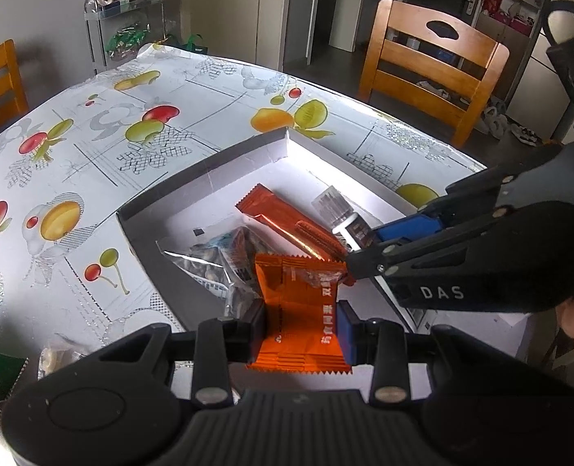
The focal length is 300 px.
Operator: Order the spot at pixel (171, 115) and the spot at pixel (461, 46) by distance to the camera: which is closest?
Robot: The nearer one is the spot at pixel (171, 115).
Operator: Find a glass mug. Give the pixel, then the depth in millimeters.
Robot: This photo doesn't show any glass mug.
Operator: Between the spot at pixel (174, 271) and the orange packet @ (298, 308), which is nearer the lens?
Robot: Pretty sure it's the orange packet @ (298, 308).
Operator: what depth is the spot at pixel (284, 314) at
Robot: About 145 millimeters.
